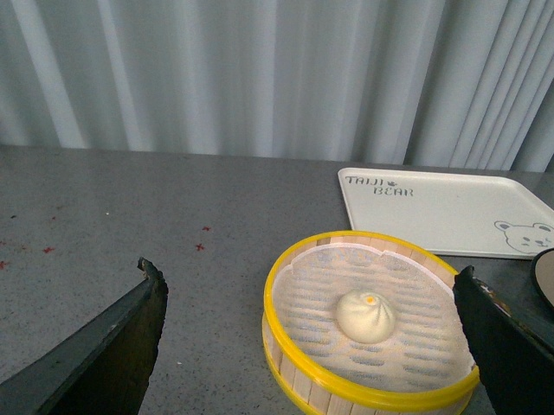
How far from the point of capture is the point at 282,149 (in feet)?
2.59

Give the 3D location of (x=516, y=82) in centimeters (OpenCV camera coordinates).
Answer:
(47.0, -25.5, 67.0)

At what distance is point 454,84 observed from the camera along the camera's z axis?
0.67 metres

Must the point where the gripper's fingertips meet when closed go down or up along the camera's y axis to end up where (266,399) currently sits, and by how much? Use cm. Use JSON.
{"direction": "down", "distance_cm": 15.2}

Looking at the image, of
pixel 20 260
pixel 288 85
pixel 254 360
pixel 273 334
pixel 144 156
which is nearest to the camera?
pixel 273 334

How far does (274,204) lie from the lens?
615 mm

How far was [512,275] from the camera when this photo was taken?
0.48 metres

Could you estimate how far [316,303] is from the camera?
15.19 inches

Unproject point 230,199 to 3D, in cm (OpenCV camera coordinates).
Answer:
(-8.3, -2.4, 62.5)

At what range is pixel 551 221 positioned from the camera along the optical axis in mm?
602

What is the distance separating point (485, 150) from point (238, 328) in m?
0.68

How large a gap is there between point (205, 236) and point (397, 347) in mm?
307

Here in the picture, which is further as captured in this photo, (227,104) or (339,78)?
(227,104)

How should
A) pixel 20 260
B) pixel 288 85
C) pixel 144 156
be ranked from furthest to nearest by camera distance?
pixel 144 156 → pixel 288 85 → pixel 20 260

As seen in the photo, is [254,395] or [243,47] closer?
[254,395]

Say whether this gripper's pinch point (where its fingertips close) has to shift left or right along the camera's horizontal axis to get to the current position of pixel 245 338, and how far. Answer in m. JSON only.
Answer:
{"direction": "left", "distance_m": 0.044}

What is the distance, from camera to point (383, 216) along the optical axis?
59.5 cm

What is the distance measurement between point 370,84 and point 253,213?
37.4cm

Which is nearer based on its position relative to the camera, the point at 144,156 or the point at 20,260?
the point at 20,260

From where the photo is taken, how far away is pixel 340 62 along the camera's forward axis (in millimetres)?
669

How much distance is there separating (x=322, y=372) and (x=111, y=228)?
403mm

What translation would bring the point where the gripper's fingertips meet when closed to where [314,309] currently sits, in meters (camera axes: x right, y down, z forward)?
(0.032, 0.088, 0.278)

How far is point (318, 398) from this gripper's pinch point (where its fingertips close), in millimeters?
225

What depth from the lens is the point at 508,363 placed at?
79mm

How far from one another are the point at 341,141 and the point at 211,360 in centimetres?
55.1

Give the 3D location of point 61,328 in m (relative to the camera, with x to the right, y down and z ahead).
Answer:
(-0.233, 0.125, 0.370)

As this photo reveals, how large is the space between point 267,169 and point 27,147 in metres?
0.58
